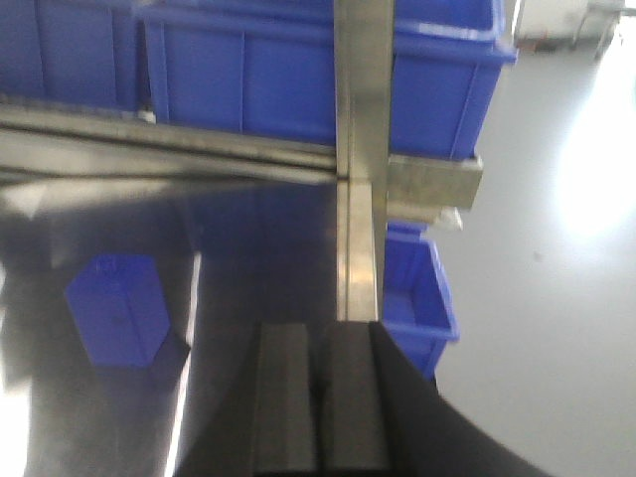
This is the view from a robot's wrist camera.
Question: What distance separates the surface at [271, 123] from the camera?
[A] 0.664 metres
[B] 1.233 metres
Answer: A

Question: What's the distance from my viewpoint to the upright post seen at [358, 149]?
[A] 0.231 metres
[B] 0.956 metres
[C] 0.595 metres
[D] 0.371 metres
Answer: C

Question: Which is closer to the camera if you compare the surface at [481, 372] and the surface at [264, 258]?
[A] the surface at [481, 372]
[B] the surface at [264, 258]
Answer: B

Question: Is it the surface at [421, 427] or the surface at [576, 291] that's closer to the camera?
[A] the surface at [576, 291]
[B] the surface at [421, 427]
Answer: B

